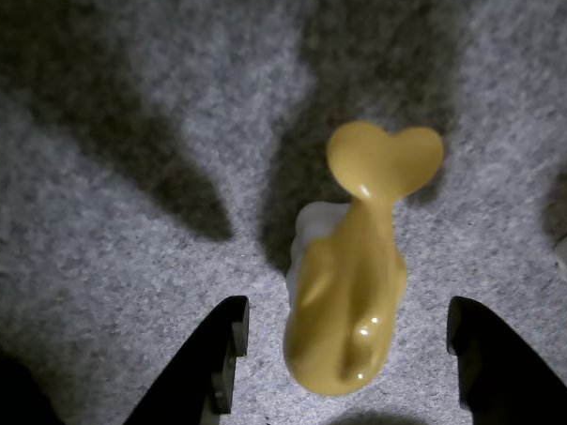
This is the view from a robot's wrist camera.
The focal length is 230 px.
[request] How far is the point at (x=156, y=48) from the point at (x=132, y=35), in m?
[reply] 0.009 m
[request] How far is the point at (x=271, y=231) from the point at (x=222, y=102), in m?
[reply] 0.061 m
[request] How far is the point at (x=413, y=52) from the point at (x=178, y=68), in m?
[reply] 0.088 m
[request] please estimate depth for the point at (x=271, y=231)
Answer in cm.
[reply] 11.4 cm
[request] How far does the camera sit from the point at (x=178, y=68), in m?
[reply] 0.087 m
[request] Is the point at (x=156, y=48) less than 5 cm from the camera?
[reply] no
